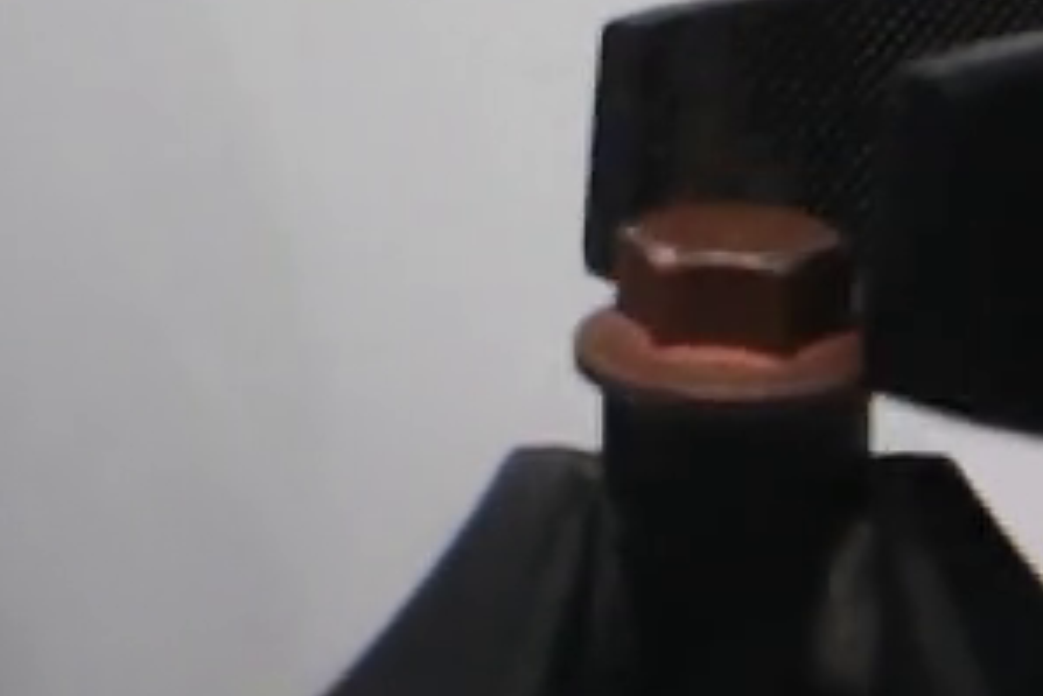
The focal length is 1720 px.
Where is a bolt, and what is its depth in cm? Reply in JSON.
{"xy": [726, 288], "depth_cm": 10.4}
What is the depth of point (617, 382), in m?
0.103
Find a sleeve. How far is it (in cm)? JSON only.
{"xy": [726, 676], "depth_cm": 10.2}
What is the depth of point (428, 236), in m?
0.791
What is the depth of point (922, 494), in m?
0.108
